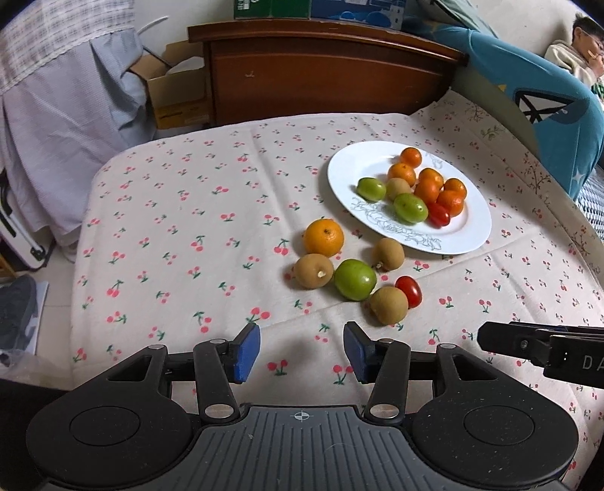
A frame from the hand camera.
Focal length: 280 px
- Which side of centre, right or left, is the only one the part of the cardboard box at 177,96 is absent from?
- right
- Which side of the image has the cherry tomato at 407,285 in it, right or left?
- right
